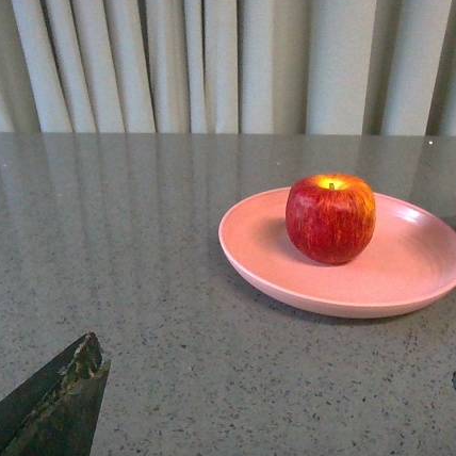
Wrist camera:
If the right half of the photo were blacked out, could you still see the part of the plate seen at 412,261?

No

With the least rotation, the arm should get the apple off the edge of the image. Should the camera yaw right or left?

Left

